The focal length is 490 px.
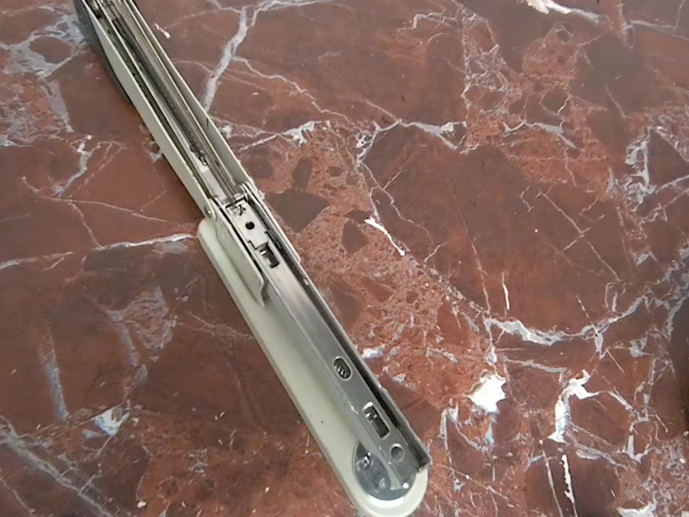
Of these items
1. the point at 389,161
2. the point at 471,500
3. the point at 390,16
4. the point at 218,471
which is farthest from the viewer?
the point at 390,16

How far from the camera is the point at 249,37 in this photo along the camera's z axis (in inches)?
11.70

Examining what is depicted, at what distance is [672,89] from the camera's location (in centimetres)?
38.3

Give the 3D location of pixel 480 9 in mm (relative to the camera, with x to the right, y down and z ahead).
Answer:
(98, -169, 363)

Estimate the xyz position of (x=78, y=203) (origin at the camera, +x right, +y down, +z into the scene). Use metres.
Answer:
(-0.126, -0.024, 0.231)

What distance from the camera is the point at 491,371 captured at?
0.825 feet

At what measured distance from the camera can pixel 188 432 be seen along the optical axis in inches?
8.05

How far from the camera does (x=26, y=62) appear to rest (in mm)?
253

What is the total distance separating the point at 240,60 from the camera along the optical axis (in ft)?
0.946

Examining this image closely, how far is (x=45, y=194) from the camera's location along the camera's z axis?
0.749 ft

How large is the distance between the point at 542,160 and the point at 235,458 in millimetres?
247

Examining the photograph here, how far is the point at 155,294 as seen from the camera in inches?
8.79

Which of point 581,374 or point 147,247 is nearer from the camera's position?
point 147,247

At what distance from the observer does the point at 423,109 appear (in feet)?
1.016

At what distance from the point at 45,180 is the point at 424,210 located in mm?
194

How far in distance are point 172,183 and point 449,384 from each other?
166mm

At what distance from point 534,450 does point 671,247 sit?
0.544ft

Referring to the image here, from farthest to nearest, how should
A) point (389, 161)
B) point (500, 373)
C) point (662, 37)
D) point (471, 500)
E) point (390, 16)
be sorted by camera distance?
1. point (662, 37)
2. point (390, 16)
3. point (389, 161)
4. point (500, 373)
5. point (471, 500)

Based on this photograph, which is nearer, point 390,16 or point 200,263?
point 200,263

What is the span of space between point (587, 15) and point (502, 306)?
26.0cm

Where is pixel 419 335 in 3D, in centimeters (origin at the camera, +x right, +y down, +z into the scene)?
(3.7, 3.6, 24.9)

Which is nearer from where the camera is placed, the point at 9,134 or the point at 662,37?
the point at 9,134

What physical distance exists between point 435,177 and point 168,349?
172 mm
